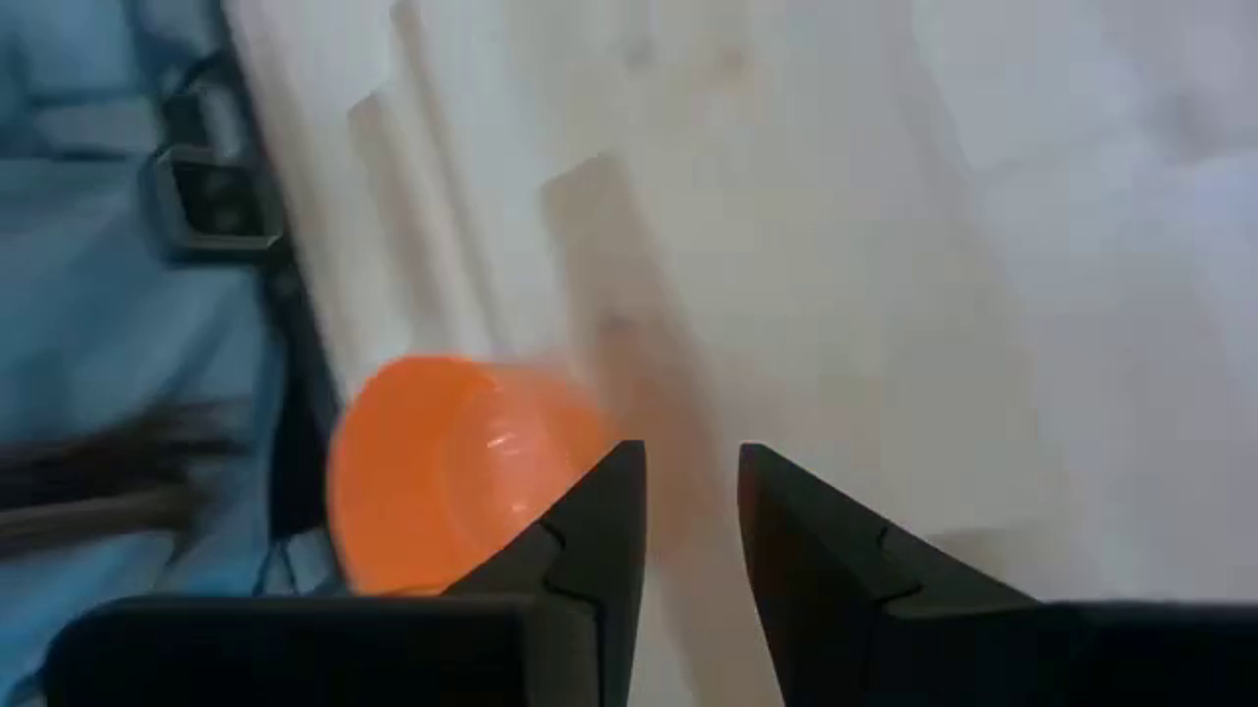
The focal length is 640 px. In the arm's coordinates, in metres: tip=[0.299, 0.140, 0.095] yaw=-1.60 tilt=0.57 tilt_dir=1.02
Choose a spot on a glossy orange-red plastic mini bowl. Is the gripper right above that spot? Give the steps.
Glossy orange-red plastic mini bowl: at (468, 440)
Going straight down, the gripper lands at: (832, 391)
Offset right in the image ≈ -0.149 m
Offset up in the image ≈ -0.031 m
Image right, in the arm's axes = (cos(yaw), sin(yaw)) = (cos(-1.60), sin(-1.60)) = (-0.029, -1.000)
Image up, in the arm's axes = (-sin(yaw), cos(yaw)) = (1.000, -0.029)
Move = offset right * image right + offset up * image up = -0.149 * (-0.029, -1.000) + (-0.031) * (1.000, -0.029) = (-0.027, 0.150) m
Goal = tip + move = (0.299, 0.140) + (-0.027, 0.150) = (0.272, 0.290) m
Length of the move = sqrt((-0.027)^2 + 0.150^2) = 0.152 m
Lined up (within 0.02 m)? 0.152 >= 0.02, so no
